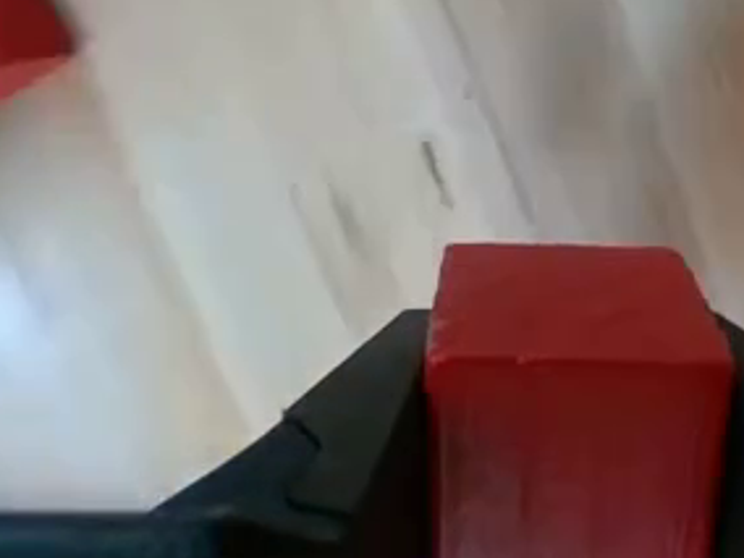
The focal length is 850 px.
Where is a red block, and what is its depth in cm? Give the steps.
Position in the image: (582, 430)
Edges: (430, 454), (724, 454)
Apparent size = 724 − 430 = 294 px
True size ≈ 2.8 cm
Depth = focal length × true size / apparent size = 850 × 2.8 / 294 = 8.1 cm
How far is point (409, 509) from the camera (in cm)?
7.6
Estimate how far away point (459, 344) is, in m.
0.080
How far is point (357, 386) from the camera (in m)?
0.080
